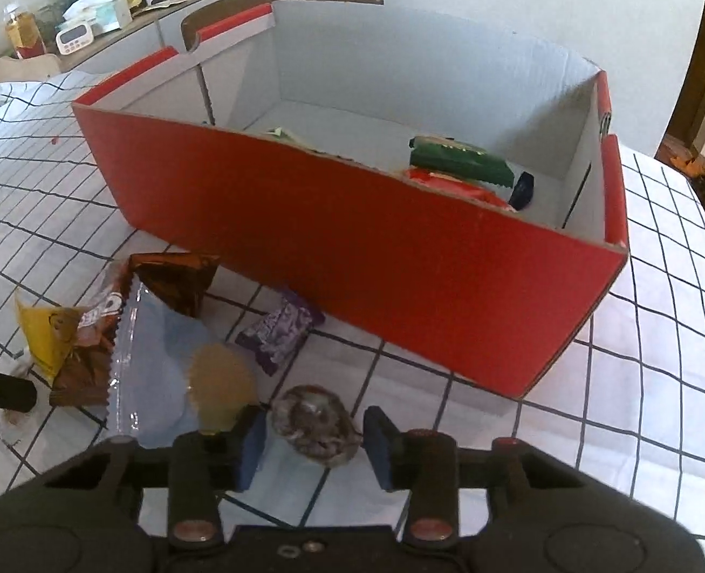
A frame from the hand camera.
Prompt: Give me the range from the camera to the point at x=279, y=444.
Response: Roughly 0.168 m from the viewpoint.

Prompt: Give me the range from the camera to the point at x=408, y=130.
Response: Roughly 0.326 m from the viewpoint.

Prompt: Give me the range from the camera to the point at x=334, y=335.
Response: Roughly 0.205 m from the viewpoint.

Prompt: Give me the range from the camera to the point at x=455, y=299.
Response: Roughly 0.147 m from the viewpoint.

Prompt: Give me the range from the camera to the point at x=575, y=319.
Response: Roughly 0.123 m from the viewpoint.

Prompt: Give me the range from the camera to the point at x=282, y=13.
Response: Roughly 0.292 m from the viewpoint.

